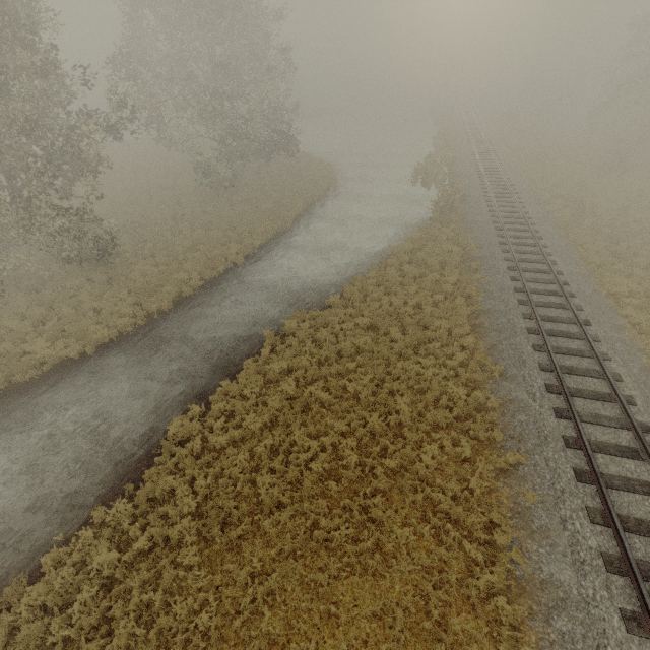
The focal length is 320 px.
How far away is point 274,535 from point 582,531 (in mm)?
7461

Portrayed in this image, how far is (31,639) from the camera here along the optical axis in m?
7.15

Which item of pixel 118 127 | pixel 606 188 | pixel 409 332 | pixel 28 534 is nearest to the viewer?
pixel 28 534

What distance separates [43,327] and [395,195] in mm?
26065

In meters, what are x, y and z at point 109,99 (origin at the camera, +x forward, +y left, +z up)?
(17.05, 11.32, 11.85)

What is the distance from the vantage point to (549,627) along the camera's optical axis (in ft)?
21.6

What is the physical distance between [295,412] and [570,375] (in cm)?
960

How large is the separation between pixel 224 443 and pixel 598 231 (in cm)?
2431

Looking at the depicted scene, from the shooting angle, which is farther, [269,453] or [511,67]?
[511,67]

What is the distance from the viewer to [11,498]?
971 cm

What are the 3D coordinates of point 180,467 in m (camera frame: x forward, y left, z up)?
(9.82, 4.37, -4.31)

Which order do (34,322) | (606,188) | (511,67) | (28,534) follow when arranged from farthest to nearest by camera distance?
1. (511,67)
2. (606,188)
3. (34,322)
4. (28,534)

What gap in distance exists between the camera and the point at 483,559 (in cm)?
782

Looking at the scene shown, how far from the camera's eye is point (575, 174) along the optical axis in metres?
28.0

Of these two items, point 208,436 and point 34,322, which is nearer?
point 208,436

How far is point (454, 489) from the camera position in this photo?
354 inches

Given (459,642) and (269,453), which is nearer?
(459,642)

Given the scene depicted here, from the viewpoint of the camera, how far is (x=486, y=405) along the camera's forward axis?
10.6 m

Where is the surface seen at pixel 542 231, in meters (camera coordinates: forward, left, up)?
(19.84, -13.30, 5.74)

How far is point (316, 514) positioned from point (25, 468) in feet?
31.1

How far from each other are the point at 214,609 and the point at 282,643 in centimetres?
166

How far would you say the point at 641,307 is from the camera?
1480cm
